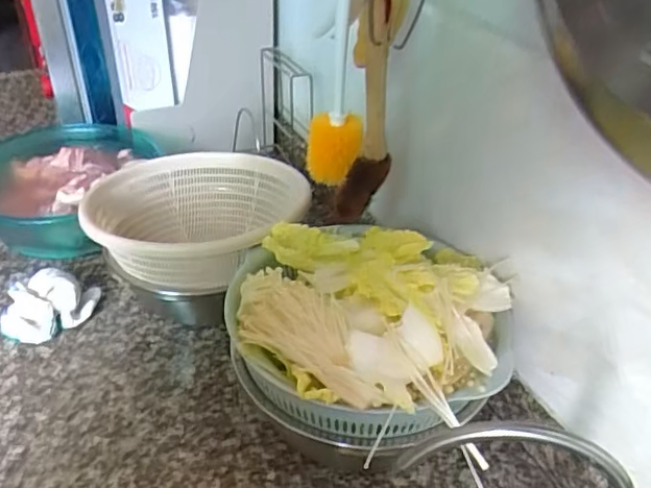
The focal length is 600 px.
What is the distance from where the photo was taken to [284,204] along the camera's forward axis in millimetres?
824

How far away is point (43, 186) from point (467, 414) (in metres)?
0.68

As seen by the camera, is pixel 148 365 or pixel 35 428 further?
pixel 148 365

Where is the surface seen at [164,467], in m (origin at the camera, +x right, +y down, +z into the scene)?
(-0.155, 0.215, 0.575)

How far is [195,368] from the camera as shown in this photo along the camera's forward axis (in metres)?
0.68

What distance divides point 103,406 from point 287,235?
0.869 feet

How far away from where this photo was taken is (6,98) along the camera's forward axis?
132.9 cm

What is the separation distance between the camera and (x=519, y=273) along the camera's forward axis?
1.853ft

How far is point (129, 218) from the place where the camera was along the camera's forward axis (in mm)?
802

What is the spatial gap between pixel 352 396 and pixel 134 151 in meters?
0.66

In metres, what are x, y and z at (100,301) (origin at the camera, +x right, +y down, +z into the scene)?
(-0.286, 0.074, 0.760)

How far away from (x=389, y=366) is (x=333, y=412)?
0.06 m

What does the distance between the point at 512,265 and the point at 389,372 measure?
0.585ft

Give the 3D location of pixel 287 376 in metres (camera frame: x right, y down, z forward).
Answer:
(-0.031, 0.108, 0.483)

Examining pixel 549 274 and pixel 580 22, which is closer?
pixel 580 22

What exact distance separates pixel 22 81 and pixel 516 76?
1.23m

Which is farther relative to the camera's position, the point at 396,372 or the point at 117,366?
the point at 117,366

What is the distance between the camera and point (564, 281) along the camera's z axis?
0.52m

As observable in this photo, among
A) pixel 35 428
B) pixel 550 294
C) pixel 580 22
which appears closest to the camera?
pixel 580 22

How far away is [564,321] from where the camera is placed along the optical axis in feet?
1.70

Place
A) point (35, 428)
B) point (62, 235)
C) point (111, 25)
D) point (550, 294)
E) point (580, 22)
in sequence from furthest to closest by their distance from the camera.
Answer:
point (111, 25), point (62, 235), point (35, 428), point (550, 294), point (580, 22)

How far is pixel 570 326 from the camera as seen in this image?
51.5cm

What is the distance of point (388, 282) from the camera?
1.716ft
